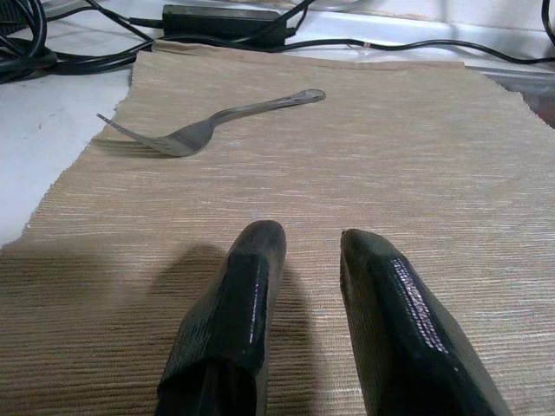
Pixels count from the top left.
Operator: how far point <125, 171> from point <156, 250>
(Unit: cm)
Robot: 6.2 centimeters
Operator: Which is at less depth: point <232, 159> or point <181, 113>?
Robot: The closer one is point <232, 159>.
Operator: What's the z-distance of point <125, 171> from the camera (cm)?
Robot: It's about 18.1 centimeters away.
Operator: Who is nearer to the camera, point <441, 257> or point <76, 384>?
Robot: Should be point <76, 384>.
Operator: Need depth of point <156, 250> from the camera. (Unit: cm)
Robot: 14.0 centimeters, roughly.
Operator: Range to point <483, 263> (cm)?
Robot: Maybe 15.4 centimeters.
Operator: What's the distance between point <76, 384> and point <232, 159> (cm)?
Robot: It comes to 13.2 centimeters.
